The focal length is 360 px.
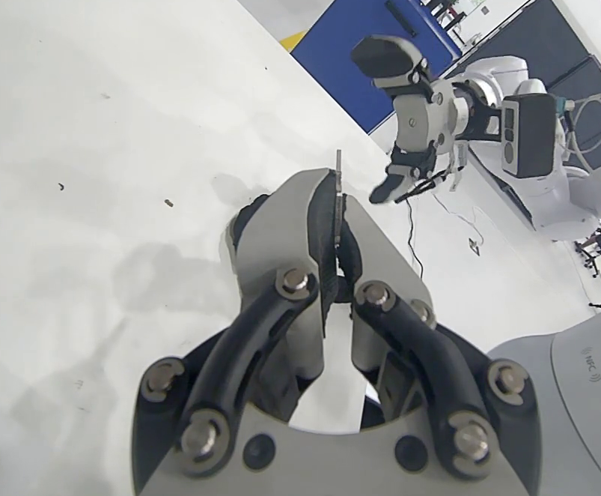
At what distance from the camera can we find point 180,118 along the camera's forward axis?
1.418ft

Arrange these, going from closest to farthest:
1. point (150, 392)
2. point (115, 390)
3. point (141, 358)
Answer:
point (150, 392) < point (115, 390) < point (141, 358)

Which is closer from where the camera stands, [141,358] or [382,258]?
[382,258]

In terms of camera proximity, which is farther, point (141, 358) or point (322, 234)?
point (141, 358)

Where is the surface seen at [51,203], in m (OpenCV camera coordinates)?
(-0.196, -0.035, 0.293)

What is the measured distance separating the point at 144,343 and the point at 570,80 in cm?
410.9

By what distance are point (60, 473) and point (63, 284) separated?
0.12 metres

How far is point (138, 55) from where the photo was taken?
0.43m

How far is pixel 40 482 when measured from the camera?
21.9 cm

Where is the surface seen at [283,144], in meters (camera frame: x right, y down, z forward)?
(-0.027, -0.160, 0.545)

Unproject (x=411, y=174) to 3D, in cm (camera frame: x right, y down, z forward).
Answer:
(10.7, -7.0, 33.5)

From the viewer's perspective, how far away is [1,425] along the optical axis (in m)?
0.22

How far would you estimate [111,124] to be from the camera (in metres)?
0.36

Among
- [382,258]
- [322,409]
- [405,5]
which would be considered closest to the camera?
[382,258]

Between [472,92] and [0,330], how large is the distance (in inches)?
17.17

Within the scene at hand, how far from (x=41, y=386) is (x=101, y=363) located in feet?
0.12

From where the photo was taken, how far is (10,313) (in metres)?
0.25

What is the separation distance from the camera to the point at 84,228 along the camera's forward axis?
0.986ft

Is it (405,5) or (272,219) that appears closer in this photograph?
(272,219)

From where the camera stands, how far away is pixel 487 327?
2.20m

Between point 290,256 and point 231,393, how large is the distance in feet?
0.13

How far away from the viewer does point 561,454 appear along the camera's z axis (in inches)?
13.20
